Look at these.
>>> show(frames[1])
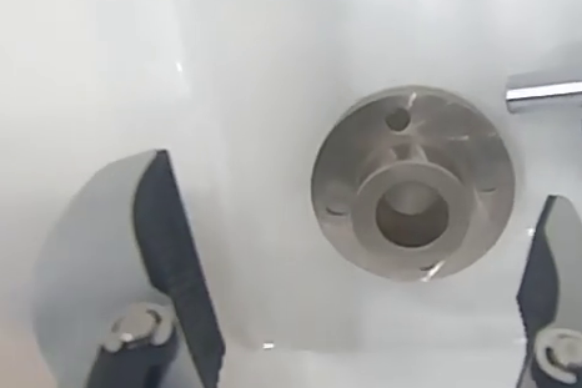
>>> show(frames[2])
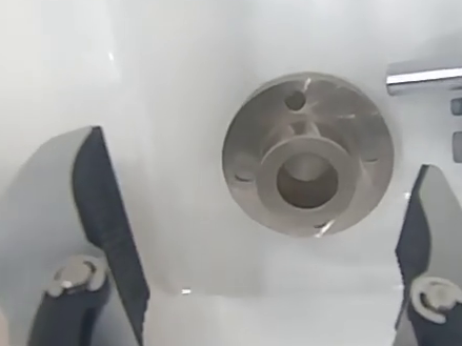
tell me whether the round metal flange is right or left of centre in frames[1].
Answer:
right
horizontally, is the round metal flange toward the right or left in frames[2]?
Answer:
right
